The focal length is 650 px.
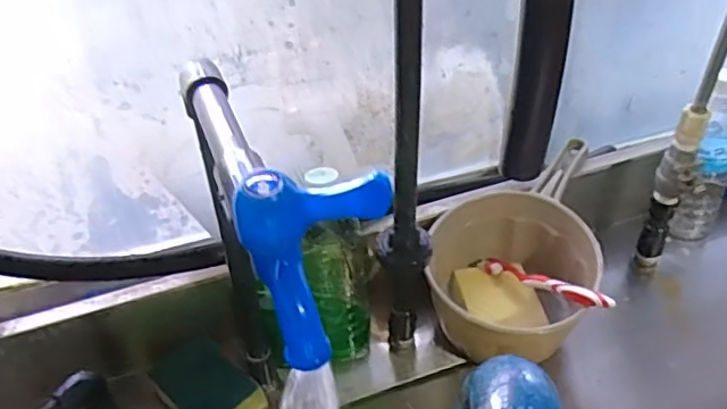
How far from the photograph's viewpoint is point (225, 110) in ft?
1.257

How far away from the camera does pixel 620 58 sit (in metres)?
0.800

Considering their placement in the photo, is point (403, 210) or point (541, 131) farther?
point (403, 210)

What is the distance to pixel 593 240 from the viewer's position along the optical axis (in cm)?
64.1

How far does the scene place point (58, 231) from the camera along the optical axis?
72.1 centimetres

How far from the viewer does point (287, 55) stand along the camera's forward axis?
0.677m

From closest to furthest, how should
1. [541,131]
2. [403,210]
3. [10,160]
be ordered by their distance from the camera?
1. [541,131]
2. [403,210]
3. [10,160]

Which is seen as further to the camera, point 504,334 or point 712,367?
point 712,367

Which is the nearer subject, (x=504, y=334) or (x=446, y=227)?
(x=504, y=334)

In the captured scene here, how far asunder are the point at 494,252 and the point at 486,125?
0.192m

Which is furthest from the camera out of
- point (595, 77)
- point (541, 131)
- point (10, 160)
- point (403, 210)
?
point (595, 77)

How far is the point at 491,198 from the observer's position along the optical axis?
0.708m

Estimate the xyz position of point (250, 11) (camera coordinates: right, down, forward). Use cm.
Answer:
(-11.1, -19.0, 63.7)

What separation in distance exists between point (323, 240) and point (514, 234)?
0.760ft

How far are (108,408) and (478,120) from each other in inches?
21.42

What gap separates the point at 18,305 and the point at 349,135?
438 mm

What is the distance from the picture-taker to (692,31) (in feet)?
2.662

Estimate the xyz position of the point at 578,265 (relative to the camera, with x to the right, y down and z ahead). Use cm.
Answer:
(22.3, 6.3, 66.9)

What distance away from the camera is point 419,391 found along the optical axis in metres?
0.735

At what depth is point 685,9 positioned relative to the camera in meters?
0.789

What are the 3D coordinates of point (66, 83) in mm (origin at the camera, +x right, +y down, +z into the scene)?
(-288, -117, 626)

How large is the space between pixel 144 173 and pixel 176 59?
13.7cm

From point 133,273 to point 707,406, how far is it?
56.7 cm
